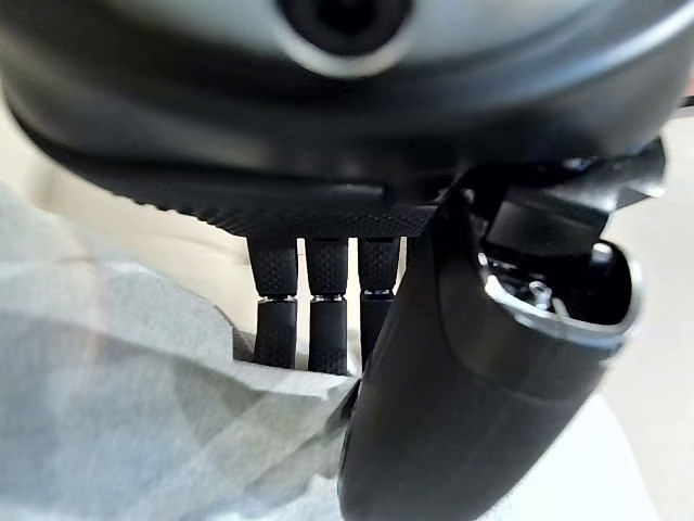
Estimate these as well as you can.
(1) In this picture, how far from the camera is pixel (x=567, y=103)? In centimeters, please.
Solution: 4.6 centimetres
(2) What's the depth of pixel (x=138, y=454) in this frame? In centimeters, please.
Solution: 9.3 centimetres
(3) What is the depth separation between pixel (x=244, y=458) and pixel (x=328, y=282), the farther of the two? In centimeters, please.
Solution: 3.0 centimetres
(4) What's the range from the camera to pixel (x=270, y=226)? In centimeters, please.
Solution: 8.4 centimetres
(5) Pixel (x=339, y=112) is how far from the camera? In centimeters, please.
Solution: 4.9 centimetres
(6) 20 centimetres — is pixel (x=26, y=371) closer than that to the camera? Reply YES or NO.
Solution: YES
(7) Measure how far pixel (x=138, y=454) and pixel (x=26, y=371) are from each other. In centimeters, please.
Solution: 3.6 centimetres
